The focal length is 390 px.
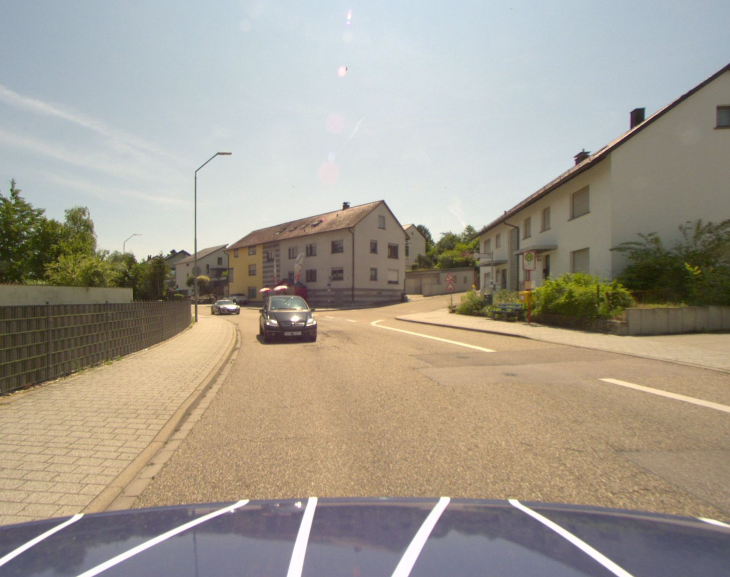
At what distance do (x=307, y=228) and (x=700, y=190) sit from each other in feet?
111

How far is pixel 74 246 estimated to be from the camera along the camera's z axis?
30.4 meters

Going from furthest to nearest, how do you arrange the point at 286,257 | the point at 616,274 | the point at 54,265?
1. the point at 286,257
2. the point at 54,265
3. the point at 616,274

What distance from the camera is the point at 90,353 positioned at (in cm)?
699

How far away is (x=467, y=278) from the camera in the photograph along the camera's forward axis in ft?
185

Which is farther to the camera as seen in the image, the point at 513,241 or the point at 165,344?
the point at 513,241

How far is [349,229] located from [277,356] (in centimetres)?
2912

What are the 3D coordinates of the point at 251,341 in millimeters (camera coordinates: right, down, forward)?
(-4313, 1954, 14011)

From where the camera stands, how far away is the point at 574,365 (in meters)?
8.82

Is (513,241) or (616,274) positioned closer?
(616,274)

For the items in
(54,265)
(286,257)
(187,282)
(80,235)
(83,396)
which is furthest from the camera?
(187,282)

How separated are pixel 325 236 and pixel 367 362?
3269 centimetres

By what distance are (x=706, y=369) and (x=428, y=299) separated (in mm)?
34716

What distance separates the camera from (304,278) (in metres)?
43.0

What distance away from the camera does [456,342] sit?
13.1 m

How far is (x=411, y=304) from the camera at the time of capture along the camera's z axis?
123 ft

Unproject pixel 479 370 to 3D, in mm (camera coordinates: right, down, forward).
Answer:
(2303, 1727, 8531)

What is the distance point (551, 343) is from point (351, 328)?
8.47 meters

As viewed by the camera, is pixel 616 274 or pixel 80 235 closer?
pixel 616 274

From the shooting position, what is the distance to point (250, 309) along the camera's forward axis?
40107 millimetres

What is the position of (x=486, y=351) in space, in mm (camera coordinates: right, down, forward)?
(3177, 1730, 11092)

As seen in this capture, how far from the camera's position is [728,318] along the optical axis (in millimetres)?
13734

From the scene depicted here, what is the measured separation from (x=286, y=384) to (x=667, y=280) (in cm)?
1389
